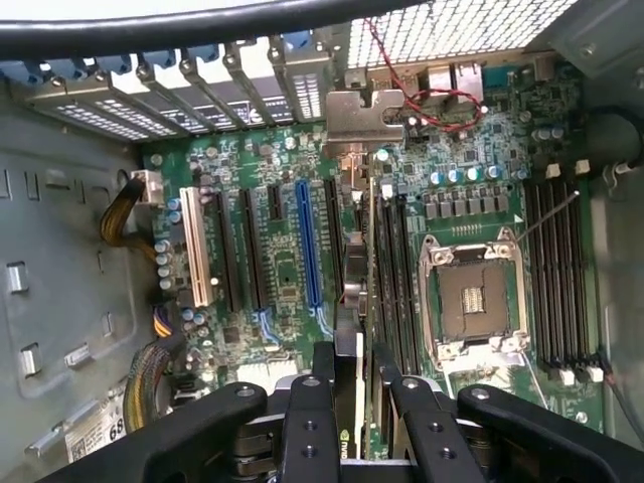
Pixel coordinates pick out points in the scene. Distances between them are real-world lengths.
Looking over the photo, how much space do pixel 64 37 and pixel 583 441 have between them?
7.76 inches

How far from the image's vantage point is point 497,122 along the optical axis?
28.3cm

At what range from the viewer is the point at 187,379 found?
11.88 inches

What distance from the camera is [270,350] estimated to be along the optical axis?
29.5 centimetres

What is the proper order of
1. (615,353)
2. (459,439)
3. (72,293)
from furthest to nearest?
(615,353) > (72,293) > (459,439)

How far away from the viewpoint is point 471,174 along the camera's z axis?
0.278 metres

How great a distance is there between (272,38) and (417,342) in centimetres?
21.9

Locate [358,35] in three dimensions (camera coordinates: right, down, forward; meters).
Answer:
(0.019, -0.108, 0.201)

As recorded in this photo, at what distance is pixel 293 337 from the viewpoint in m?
0.296

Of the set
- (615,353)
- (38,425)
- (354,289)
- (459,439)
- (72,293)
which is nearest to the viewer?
(459,439)

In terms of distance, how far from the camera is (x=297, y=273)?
0.294m

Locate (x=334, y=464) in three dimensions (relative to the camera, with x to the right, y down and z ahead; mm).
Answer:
(2, 40, 72)

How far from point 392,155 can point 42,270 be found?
224 mm

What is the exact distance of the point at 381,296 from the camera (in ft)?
0.951

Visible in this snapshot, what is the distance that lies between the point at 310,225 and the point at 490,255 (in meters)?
0.133

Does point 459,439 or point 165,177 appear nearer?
point 459,439

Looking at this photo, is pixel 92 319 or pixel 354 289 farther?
pixel 92 319

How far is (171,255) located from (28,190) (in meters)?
0.115

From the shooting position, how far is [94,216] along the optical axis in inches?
9.45

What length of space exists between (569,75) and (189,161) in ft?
0.920

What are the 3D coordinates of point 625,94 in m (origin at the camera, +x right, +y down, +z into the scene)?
(0.186, -0.093, 0.240)

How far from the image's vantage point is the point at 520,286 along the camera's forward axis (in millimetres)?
289

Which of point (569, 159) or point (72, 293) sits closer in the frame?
point (72, 293)
